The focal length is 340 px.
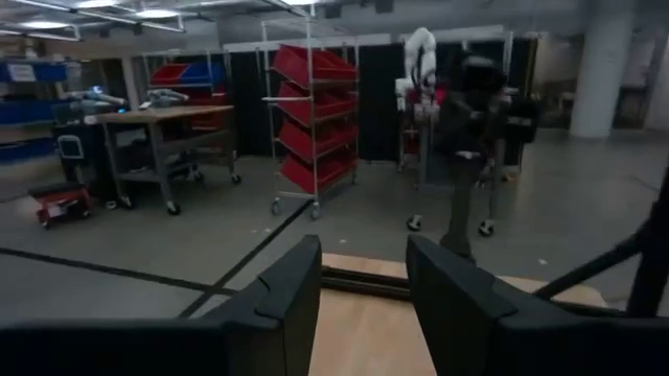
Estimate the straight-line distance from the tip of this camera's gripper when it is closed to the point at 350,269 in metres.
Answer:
0.880

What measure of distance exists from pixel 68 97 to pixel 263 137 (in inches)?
97.06

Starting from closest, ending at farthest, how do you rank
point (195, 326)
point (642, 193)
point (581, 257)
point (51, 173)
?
point (195, 326)
point (581, 257)
point (642, 193)
point (51, 173)

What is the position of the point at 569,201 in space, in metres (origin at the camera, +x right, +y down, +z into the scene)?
(2.513, 0.108, 3.628)

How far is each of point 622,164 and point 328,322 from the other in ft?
19.915

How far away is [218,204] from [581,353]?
392.7 cm

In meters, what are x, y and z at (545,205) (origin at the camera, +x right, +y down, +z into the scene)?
(2.200, 0.149, 3.548)

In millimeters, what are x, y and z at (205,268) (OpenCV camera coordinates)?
(-952, 564, 2442)

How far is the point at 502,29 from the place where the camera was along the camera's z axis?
4852mm

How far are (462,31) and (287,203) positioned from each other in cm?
360.6

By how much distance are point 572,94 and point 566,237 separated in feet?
12.459

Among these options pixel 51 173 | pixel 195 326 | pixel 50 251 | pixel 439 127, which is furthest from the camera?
pixel 51 173

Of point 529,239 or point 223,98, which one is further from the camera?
point 223,98

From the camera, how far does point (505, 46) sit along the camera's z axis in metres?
4.139

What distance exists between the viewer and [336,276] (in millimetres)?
921

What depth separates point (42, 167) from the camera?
4.799 m

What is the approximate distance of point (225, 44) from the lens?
522.1 centimetres

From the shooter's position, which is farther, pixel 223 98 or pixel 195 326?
pixel 223 98

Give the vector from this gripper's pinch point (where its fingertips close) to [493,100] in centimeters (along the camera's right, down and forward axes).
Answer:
(22.8, -15.6, 40.1)

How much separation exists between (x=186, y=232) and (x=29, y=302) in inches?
45.08

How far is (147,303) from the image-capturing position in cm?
206.4

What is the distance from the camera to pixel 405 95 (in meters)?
2.728

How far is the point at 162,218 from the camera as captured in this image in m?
3.366

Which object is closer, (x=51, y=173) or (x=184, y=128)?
(x=184, y=128)

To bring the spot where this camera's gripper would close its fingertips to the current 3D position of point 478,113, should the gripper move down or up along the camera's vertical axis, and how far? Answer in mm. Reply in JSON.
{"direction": "up", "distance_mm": 134}

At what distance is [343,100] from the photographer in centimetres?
372.0

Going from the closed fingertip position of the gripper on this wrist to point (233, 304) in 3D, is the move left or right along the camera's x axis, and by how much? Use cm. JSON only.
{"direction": "left", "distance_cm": 2.9}
